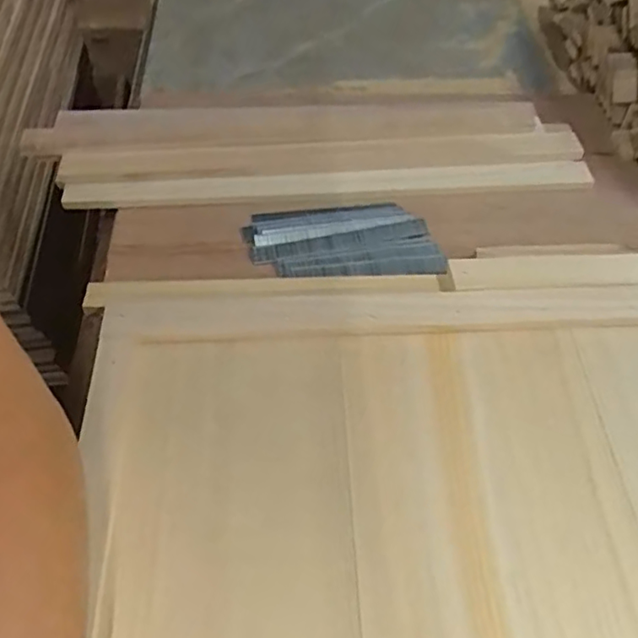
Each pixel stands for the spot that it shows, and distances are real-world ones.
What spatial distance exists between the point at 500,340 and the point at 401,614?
0.181m

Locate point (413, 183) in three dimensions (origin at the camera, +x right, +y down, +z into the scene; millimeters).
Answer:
(75, -109, 487)

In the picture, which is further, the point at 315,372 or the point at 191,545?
the point at 315,372

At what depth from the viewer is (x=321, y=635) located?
11.47 inches

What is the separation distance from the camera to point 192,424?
1.181 ft

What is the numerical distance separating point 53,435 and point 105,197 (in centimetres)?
24.0

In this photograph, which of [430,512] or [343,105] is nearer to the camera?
[430,512]

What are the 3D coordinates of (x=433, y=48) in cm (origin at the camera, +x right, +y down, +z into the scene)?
(11.8, -27.9, 62.6)

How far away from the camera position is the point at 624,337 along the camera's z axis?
0.392 metres

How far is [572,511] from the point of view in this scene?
33.0 cm

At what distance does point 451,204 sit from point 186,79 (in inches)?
11.70

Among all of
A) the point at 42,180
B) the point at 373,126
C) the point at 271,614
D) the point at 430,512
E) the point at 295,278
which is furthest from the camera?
the point at 42,180

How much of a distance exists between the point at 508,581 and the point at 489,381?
118mm

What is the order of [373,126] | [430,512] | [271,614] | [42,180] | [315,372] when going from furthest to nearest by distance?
1. [42,180]
2. [373,126]
3. [315,372]
4. [430,512]
5. [271,614]

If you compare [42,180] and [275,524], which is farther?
[42,180]

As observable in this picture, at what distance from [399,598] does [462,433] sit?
103 millimetres

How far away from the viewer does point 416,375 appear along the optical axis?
38.4cm

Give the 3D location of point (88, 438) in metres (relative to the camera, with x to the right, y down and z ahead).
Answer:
(-0.131, 0.068, 0.344)

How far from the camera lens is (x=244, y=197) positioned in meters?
0.484

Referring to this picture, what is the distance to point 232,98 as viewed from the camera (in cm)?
57.8

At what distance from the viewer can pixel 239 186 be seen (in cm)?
49.2

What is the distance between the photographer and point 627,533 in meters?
0.323

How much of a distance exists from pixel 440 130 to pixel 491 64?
0.528 feet
